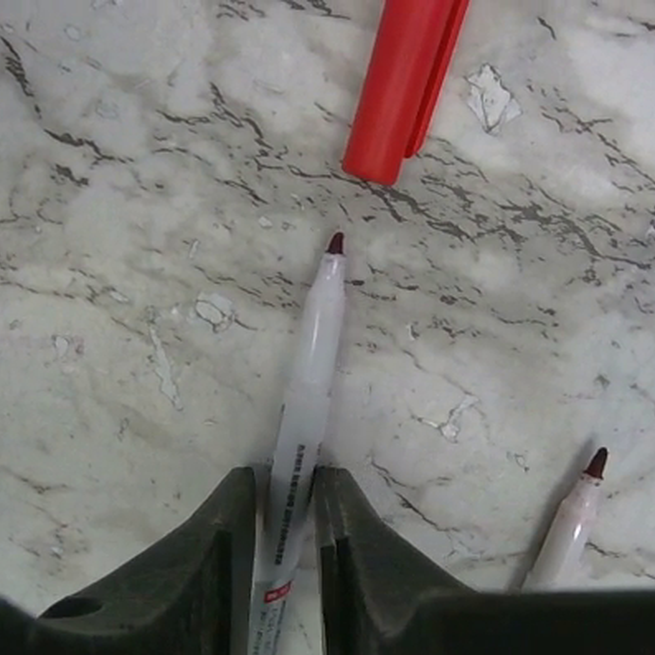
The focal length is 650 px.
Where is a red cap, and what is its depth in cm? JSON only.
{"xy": [418, 33], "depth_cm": 11.1}
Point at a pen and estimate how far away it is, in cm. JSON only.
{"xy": [307, 396], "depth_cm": 13.7}
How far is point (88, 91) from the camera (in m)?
0.123
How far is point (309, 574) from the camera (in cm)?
16.1
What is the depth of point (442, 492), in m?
0.153
